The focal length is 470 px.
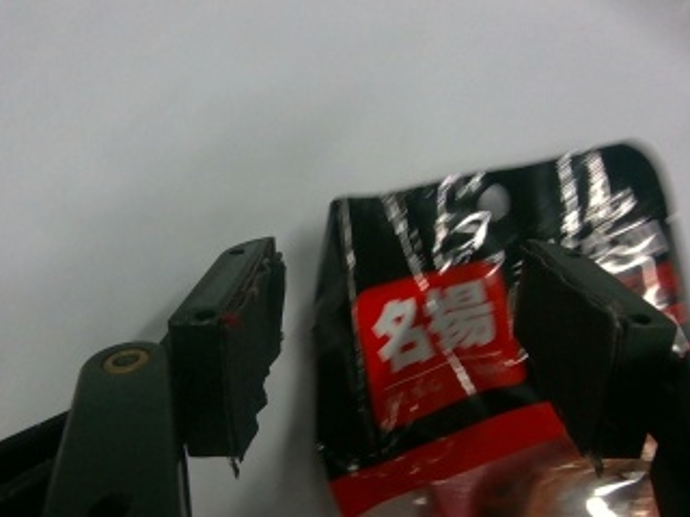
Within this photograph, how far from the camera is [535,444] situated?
0.103 m

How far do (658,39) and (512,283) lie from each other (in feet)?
0.461

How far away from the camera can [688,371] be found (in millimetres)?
62

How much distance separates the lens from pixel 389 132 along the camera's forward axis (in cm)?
15.0

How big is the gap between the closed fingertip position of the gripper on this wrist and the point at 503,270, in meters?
0.027

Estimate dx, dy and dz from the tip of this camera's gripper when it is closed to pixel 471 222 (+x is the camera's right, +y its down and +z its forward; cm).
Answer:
(1.9, -1.1, 0.6)

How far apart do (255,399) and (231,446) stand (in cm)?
1.1

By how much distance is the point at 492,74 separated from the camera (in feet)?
0.538

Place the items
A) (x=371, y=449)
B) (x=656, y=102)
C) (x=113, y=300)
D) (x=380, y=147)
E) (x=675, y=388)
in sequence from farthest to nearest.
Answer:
(x=656, y=102), (x=380, y=147), (x=113, y=300), (x=371, y=449), (x=675, y=388)

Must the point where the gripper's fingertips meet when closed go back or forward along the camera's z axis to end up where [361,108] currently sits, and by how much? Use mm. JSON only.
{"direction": "forward", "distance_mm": 40}

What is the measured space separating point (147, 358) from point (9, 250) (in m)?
0.083

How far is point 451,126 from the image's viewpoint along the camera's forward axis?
15.4cm

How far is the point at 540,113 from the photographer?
16.0 centimetres

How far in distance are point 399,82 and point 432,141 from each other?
0.024m

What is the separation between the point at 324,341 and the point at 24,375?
72 millimetres

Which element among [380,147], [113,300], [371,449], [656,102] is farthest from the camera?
[656,102]

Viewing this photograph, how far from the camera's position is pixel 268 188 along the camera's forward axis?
13.7 cm

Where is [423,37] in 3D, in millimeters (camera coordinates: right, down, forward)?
(28, -79, 166)

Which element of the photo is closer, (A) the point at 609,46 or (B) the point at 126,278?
(B) the point at 126,278

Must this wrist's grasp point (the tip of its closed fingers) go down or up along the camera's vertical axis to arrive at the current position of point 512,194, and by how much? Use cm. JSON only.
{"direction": "up", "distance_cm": 1.9}

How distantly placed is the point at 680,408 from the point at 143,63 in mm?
161

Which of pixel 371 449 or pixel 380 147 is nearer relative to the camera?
pixel 371 449

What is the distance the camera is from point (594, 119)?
0.532 ft

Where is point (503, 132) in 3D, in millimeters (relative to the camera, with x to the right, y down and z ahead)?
(53, -42, 155)

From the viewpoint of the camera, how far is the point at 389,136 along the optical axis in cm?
14.9

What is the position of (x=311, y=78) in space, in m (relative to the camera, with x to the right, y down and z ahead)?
(-0.011, -0.059, 0.154)
